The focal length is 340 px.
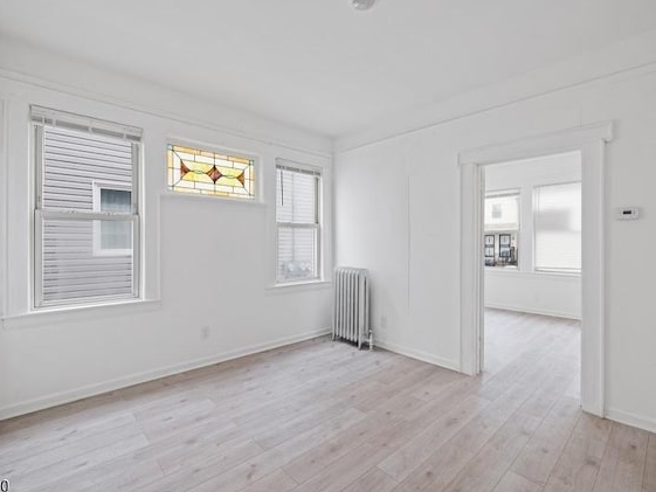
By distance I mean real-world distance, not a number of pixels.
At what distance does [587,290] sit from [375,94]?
8.11ft

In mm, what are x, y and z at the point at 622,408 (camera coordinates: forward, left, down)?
(2464, -2111, 1166)

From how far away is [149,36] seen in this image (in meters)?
2.37

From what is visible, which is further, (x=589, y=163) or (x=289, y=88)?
(x=289, y=88)

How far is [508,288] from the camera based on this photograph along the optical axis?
6.46 metres

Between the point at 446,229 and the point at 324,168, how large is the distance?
1.89 metres

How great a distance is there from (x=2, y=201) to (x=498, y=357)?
15.5 feet

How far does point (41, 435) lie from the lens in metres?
2.19

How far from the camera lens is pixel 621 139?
2463 mm

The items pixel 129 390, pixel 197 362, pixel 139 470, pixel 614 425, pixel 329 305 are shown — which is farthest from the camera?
pixel 329 305

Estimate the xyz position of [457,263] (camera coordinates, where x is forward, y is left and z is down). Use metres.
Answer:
(3.35, -1.27, 0.17)

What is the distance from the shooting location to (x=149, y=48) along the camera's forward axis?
2511 mm

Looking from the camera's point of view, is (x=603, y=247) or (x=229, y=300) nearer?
(x=603, y=247)

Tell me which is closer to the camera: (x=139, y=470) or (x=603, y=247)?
(x=139, y=470)

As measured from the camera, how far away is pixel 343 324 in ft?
13.9

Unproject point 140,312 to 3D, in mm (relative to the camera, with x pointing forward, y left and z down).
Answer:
(3003, 1691, 602)

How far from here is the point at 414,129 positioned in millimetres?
3717

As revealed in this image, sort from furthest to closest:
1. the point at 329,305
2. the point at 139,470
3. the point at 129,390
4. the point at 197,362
the point at 329,305, the point at 197,362, the point at 129,390, the point at 139,470

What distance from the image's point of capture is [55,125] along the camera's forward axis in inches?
102

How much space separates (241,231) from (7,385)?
223cm

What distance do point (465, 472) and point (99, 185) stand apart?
341cm

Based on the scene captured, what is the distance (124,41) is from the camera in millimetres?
2424

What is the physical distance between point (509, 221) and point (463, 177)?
3933 mm
